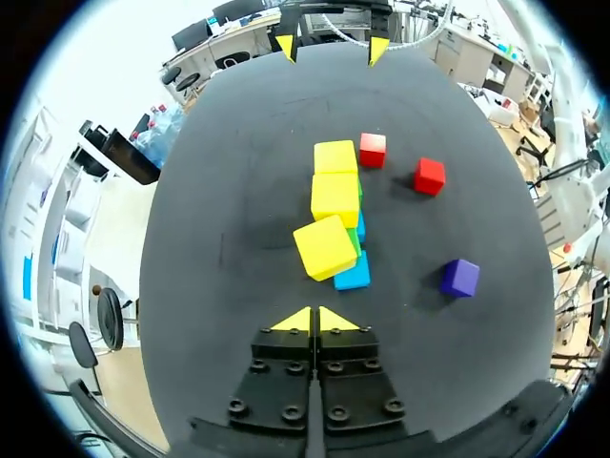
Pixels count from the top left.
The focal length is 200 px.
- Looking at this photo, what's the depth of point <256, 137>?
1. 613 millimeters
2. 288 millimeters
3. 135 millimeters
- 2.
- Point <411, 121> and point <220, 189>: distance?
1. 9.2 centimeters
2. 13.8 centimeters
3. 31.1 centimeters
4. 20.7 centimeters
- 3.
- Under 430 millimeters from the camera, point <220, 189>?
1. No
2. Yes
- 2.
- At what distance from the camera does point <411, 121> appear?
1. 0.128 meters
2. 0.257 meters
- 2.
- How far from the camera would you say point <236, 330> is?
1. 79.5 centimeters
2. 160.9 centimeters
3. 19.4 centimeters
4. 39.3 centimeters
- 3.
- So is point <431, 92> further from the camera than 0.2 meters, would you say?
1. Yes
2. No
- 1.
